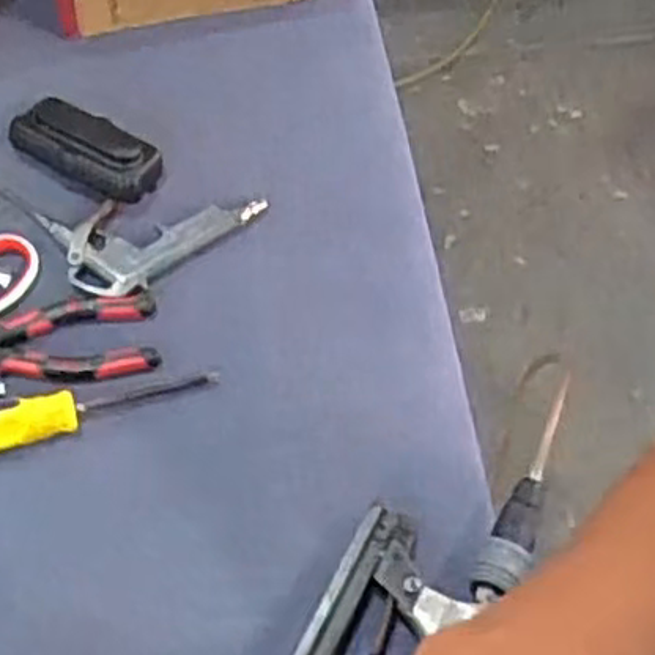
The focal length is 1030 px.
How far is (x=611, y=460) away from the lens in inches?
58.47

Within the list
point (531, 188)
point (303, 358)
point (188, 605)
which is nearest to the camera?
point (188, 605)

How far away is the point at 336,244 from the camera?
71.3cm

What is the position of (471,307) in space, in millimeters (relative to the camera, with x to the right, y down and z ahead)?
(204, -32, 1520)

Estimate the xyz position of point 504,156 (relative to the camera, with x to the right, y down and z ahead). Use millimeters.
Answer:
(282, -275, 1667)

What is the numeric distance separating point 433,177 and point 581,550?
1.318 m

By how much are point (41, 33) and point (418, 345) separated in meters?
0.367

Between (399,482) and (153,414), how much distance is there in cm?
15.3

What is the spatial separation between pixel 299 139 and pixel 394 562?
1.000 ft

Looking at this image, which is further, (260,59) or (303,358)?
(260,59)

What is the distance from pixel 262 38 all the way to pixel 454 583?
414 millimetres

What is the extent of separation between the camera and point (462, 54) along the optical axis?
5.714 feet

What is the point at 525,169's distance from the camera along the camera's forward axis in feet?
5.454

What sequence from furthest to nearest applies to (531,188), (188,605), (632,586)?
(531,188)
(188,605)
(632,586)

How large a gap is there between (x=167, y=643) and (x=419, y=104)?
1.256m

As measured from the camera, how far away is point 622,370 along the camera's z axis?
1.521 metres

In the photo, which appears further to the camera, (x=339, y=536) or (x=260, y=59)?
(x=260, y=59)

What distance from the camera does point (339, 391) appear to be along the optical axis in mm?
667

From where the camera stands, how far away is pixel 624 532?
35.3 centimetres

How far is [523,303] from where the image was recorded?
5.032ft

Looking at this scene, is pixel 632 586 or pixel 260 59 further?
pixel 260 59

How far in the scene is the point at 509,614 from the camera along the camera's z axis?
12.94 inches

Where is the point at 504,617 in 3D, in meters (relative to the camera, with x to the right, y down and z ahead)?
(0.051, 0.085, 0.328)
